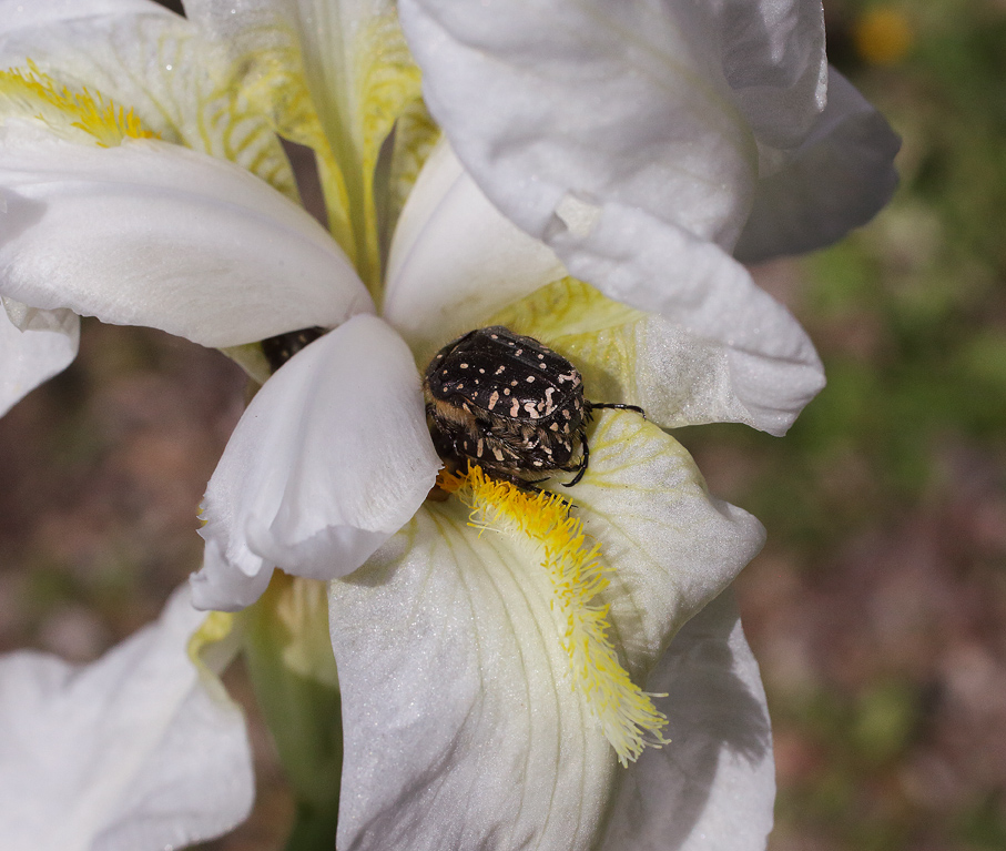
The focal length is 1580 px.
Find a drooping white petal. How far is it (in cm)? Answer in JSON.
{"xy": [318, 466], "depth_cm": 10.0}
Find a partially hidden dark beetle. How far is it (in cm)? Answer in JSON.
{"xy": [509, 407], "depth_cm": 10.6}
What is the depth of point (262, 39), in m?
0.114
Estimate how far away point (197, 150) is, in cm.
11.6
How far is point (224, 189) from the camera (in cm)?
11.2
